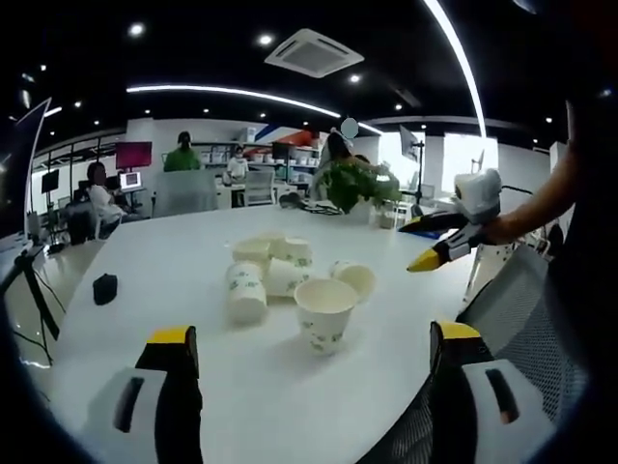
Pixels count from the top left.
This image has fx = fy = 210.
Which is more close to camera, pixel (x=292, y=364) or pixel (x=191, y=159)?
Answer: pixel (x=292, y=364)
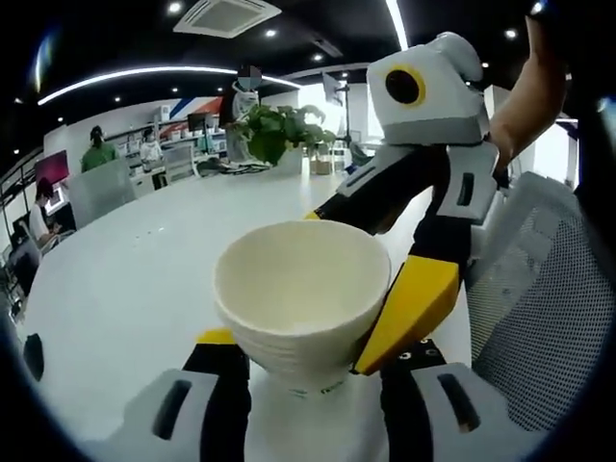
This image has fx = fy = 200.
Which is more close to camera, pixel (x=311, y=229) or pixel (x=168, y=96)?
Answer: pixel (x=311, y=229)
